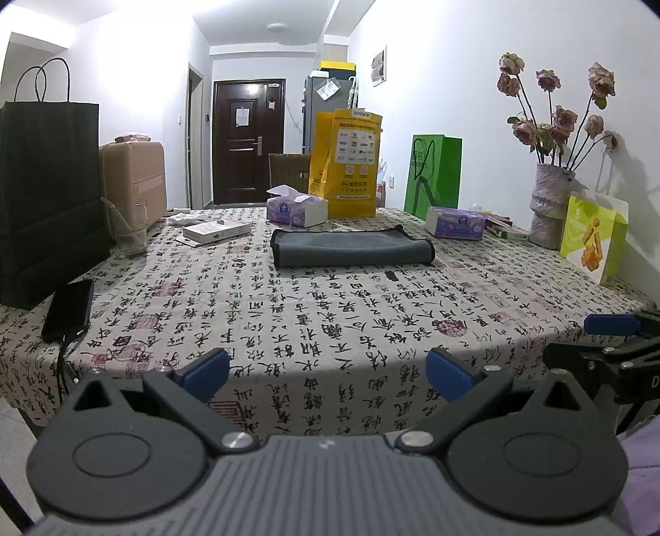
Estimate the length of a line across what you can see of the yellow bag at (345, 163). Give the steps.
Real size ≈ 19.1 cm
Opposite edges: (311, 161), (377, 165)
Apparent size = √((377 - 311)² + (165 - 161)²) = 66 px
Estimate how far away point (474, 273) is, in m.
0.524
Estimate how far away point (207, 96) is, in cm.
400.8
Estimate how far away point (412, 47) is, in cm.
162.0
